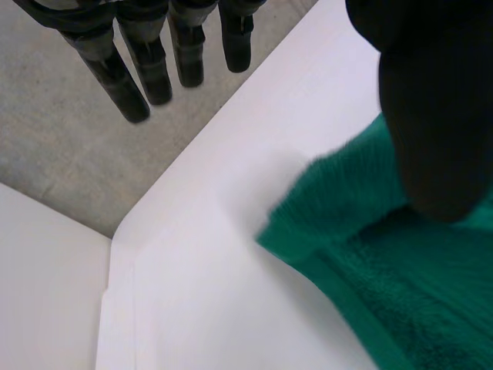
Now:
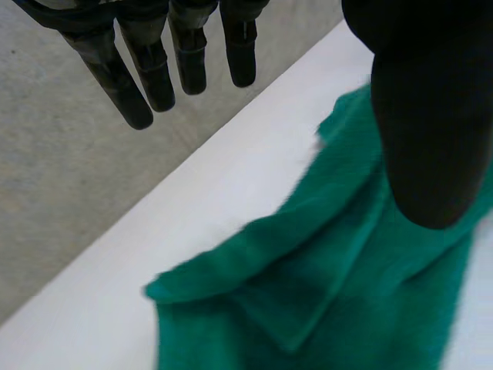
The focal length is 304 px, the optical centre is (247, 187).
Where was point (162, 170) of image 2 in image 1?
[268, 42]
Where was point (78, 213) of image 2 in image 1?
[188, 94]
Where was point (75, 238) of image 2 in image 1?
[186, 122]
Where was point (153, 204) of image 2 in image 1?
[263, 79]
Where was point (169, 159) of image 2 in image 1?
[275, 27]
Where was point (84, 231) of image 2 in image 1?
[194, 114]
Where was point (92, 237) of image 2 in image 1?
[202, 121]
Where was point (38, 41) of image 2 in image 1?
out of view
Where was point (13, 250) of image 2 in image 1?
[135, 133]
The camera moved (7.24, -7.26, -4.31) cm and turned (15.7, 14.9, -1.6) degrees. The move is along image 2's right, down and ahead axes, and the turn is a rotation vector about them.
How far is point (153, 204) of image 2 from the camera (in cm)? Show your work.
Same point in image 1: (263, 79)
Lens distortion: small
Corrected for the turn = (263, 79) rotated by (-15.7, -14.9, 1.6) degrees = (186, 165)
Disparity in y = 165 - 204 = -39 px
Pixels from centre = 165 - 187 = -22 px
Depth = (focal length * move down - pixels from centre * move ahead) / disparity = (304 * (-7.26) - (-22) * (-4.31)) / (-39) = (-2207.04 - 94.82) / (-39) = -2301.86 / (-39) = 59.0 cm
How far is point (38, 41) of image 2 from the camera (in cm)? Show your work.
Same point in image 1: out of view, so can't triangulate
Estimated depth: about 47.1 cm
